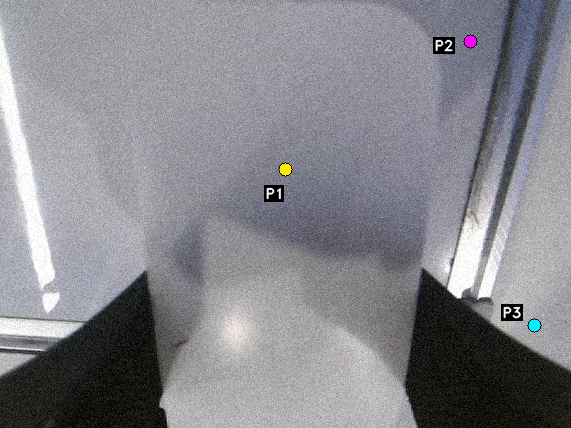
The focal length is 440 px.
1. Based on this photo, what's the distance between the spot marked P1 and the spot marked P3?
roughly 7.1 inches
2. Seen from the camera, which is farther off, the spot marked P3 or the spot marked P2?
the spot marked P3
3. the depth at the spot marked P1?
roughly 3.5 inches
